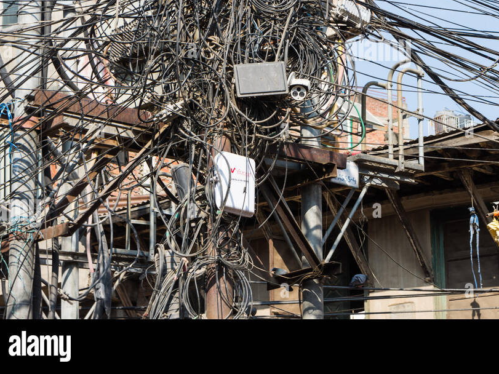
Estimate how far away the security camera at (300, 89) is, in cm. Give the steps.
Endpoints: (295, 71), (295, 100)
Physical span ≈ 25.9 cm
Span in the image = 100 − 71 = 29 px
Focal length ≈ 940 px
Distance from the camera = focal length × physical span ÷ span in the image = 940 × 25.9 ÷ 29 = 839.5 cm
